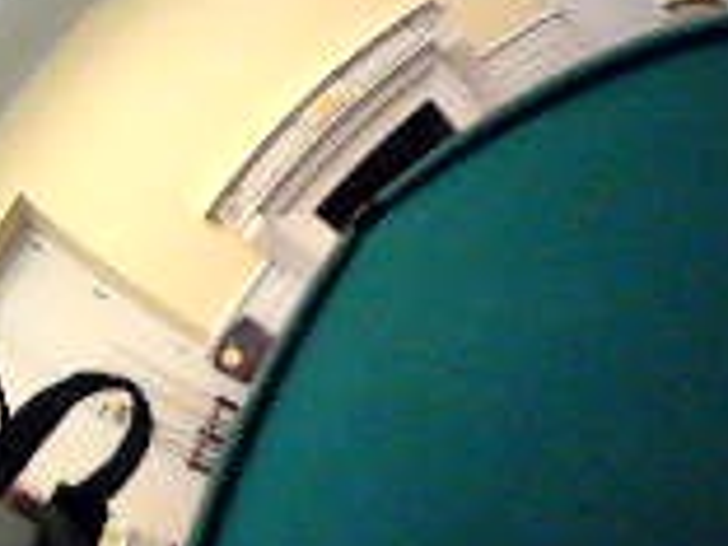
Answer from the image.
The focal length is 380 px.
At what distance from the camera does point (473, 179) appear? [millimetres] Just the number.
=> 734
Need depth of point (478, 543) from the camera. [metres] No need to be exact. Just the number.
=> 0.19
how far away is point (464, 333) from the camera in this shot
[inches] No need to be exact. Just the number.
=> 15
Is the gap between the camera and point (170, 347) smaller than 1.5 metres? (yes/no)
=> no
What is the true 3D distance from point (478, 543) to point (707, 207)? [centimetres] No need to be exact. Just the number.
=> 31
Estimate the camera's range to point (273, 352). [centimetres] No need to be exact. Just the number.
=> 90
